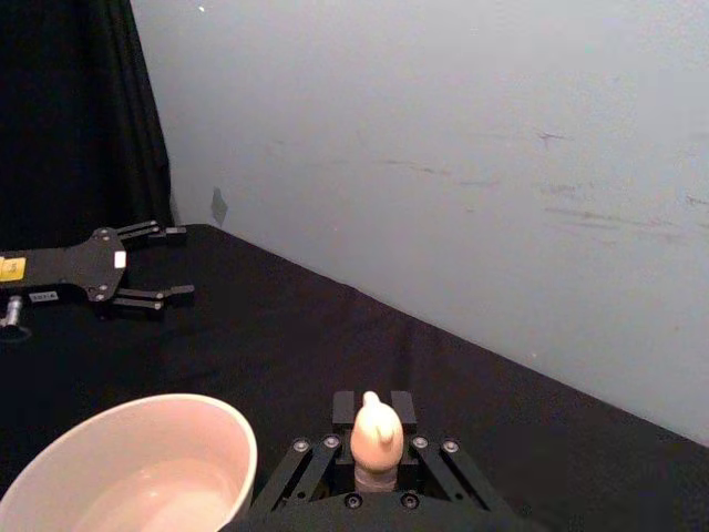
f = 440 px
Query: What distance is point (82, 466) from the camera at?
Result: 26.7 centimeters.
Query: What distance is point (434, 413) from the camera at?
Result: 36.9 centimeters.
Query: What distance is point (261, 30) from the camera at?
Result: 57.7 centimeters.
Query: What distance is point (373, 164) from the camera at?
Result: 50.5 centimeters.
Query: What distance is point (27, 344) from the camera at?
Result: 49.1 centimeters.
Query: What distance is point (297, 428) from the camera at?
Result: 35.9 centimeters.
